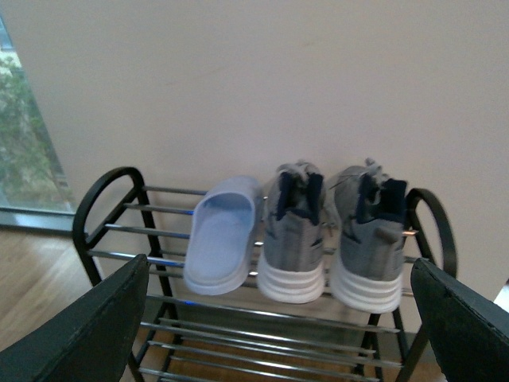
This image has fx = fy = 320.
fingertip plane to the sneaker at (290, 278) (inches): 8
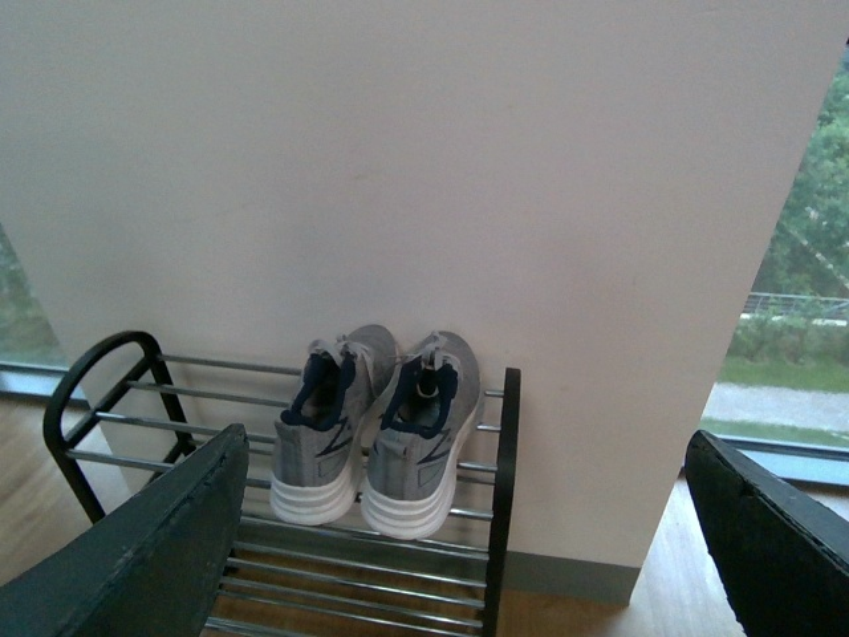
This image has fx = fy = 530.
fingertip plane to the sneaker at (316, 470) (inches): 10
